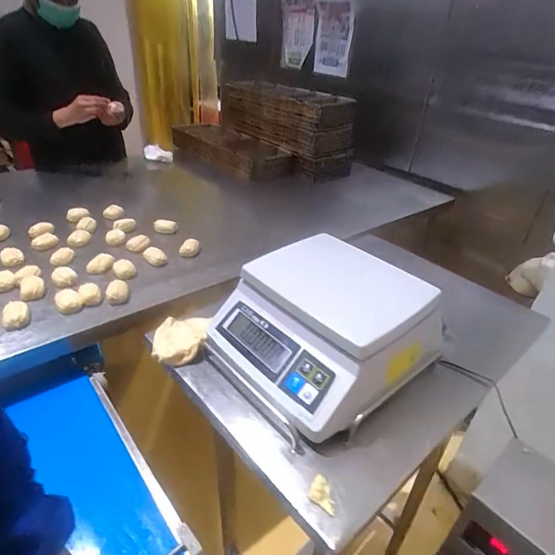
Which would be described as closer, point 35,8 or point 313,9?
point 35,8

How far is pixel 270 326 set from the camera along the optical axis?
21.97 inches

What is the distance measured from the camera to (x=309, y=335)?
0.511 metres

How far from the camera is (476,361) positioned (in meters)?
0.759

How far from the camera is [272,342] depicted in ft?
1.789

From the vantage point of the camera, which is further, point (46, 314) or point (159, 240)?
point (159, 240)

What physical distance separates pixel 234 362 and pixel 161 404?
0.891 meters

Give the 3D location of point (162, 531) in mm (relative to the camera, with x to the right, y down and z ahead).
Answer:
(-164, 363, 569)

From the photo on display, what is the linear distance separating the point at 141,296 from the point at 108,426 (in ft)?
0.899

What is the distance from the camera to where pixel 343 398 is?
0.474 m

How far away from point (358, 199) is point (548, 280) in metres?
0.658

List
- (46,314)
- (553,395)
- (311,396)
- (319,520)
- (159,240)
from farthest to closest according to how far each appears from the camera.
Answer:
(159,240), (553,395), (46,314), (311,396), (319,520)

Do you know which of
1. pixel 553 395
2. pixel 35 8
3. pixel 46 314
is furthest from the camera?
pixel 35 8

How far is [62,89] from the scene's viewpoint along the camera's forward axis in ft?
4.788

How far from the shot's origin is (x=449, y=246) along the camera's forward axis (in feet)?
5.348

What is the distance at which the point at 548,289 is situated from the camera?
3.104 feet

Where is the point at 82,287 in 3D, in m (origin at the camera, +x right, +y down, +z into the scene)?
(-0.412, 0.022, 0.842)

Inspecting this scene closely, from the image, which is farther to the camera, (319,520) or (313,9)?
(313,9)

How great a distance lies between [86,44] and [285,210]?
38.59 inches

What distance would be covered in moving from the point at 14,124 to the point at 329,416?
5.772ft

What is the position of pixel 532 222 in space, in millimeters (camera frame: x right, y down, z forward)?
(898, -195, 1396)

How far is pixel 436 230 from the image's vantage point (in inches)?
63.37

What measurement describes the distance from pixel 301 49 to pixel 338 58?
56.7cm
